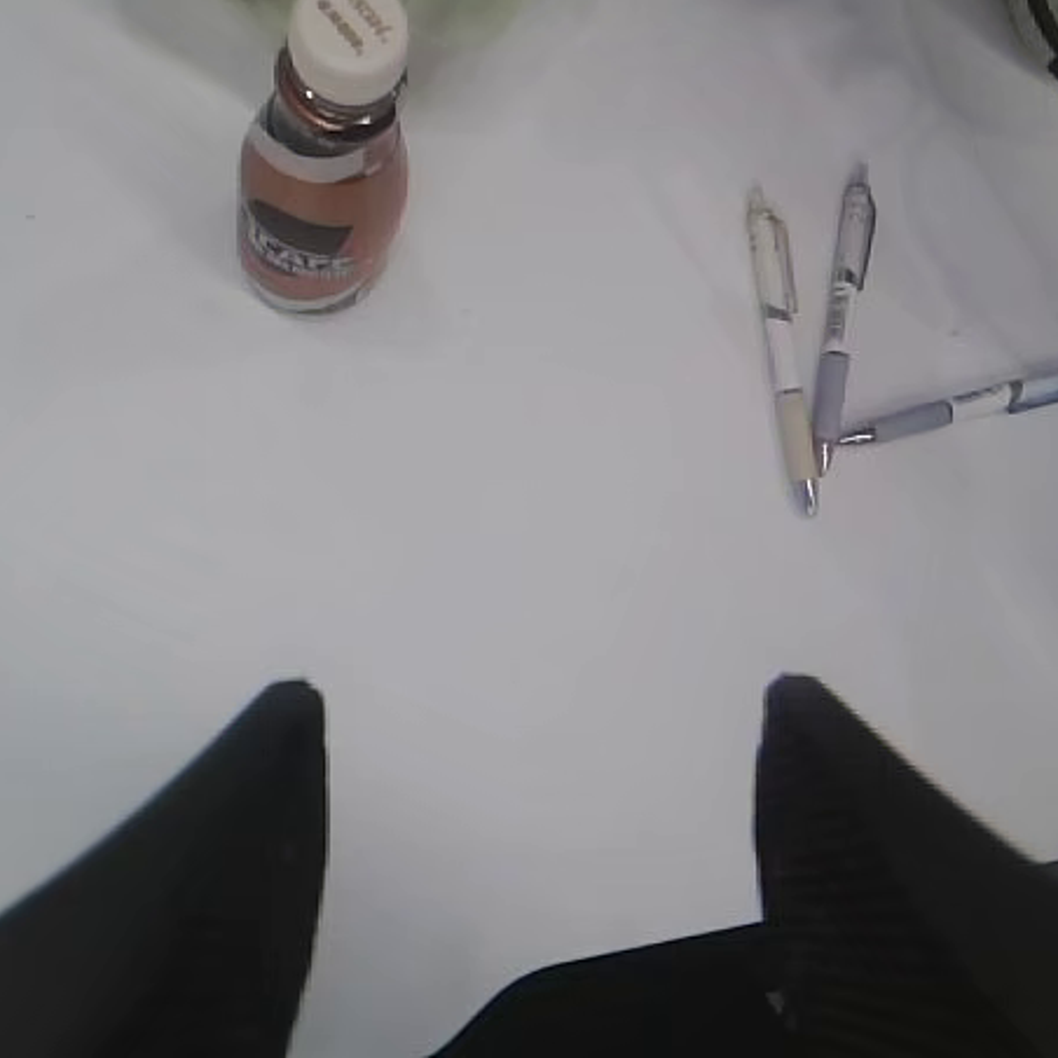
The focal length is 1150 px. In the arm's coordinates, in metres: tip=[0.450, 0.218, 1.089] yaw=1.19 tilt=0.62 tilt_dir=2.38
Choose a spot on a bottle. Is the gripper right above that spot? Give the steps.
Bottle: pixel (321, 155)
Going straight down, the gripper lands at: (307, 716)
Offset right in the picture ≈ -0.013 m
Offset up in the picture ≈ 0.166 m
Picture right, in the arm's axes = (cos(yaw), sin(yaw)) = (cos(1.19), sin(1.19)) = (0.372, 0.928)
Picture up, in the arm's axes = (-sin(yaw), cos(yaw)) = (-0.928, 0.372)
Move = offset right × picture right + offset up × picture up = -0.013 × (0.372, 0.928) + 0.166 × (-0.928, 0.372) = (-0.159, 0.050) m
New position = tip + move = (0.450, 0.218) + (-0.159, 0.050) = (0.291, 0.268) m
Distance to move = √((-0.159)² + 0.050²) = 0.167 m
Lined up (within 0.02 m)? 0.167 ≥ 0.02, so no
